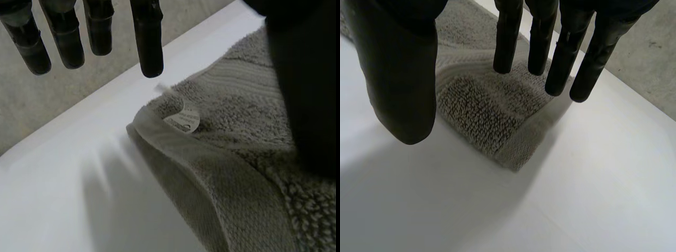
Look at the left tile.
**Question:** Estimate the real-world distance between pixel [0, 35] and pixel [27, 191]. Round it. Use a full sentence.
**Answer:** The Euclidean distance from pixel [0, 35] to pixel [27, 191] measures 0.34 m.

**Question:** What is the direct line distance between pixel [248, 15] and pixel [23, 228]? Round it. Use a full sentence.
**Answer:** The actual distance between pixel [248, 15] and pixel [23, 228] is close to 0.47 m.

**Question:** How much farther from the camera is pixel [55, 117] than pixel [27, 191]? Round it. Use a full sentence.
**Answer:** Behind pixel [27, 191], at a greater camera distance, sits pixel [55, 117], by 0.26 m.

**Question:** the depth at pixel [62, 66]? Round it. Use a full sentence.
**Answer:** Measured from the camera, pixel [62, 66] is 0.53 m away.

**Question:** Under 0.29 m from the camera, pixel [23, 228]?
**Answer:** yes

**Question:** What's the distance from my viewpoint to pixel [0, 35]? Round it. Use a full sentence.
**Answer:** Pixel [0, 35] has a depth from the camera of 0.48 m.

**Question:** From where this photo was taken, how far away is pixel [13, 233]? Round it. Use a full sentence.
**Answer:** Looking through the camera, pixel [13, 233] is about 0.23 m away.

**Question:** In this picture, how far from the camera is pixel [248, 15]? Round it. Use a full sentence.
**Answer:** The estimated depth of pixel [248, 15] from the camera is 0.48 m.

